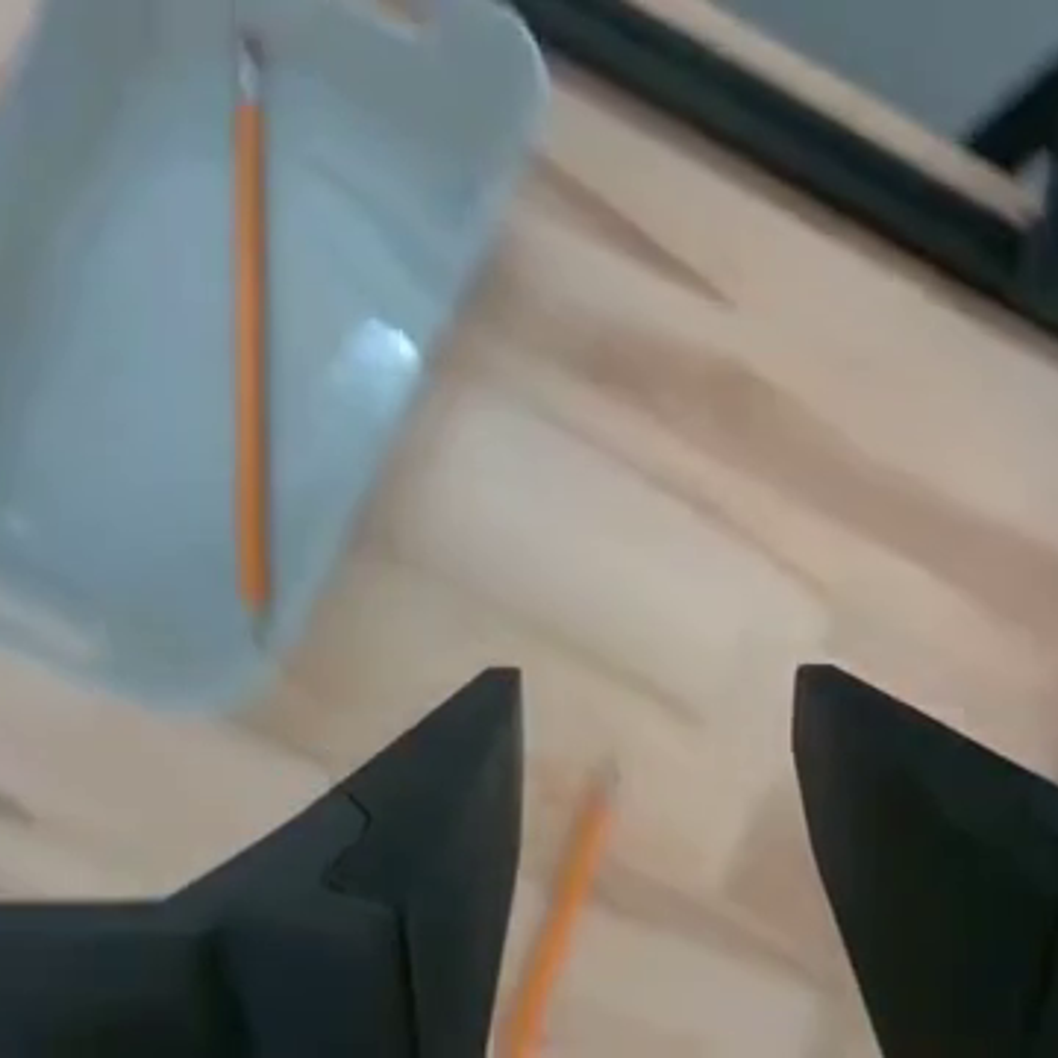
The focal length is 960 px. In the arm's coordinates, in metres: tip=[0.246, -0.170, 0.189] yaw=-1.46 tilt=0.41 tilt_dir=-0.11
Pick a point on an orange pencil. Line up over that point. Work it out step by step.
Orange pencil: at (248, 127)
Where the gripper would land: (540, 620)
Offset right in the image ≈ -0.094 m
Offset up in the image ≈ 0.158 m
Image right, in the arm's axes = (cos(yaw), sin(yaw)) = (cos(-1.46), sin(-1.46)) = (0.111, -0.994)
Image up, in the arm's axes = (-sin(yaw), cos(yaw)) = (0.994, 0.111)
Move = offset right × image right + offset up × image up = -0.094 × (0.111, -0.994) + 0.158 × (0.994, 0.111) = (0.147, 0.111) m
Goal = tip + move = (0.246, -0.170) + (0.147, 0.111) = (0.393, -0.059) m
Distance to move = √(0.147² + 0.111²) = 0.184 m
Lined up before the move (within 0.02 m)? 0.184 ≥ 0.02, so no
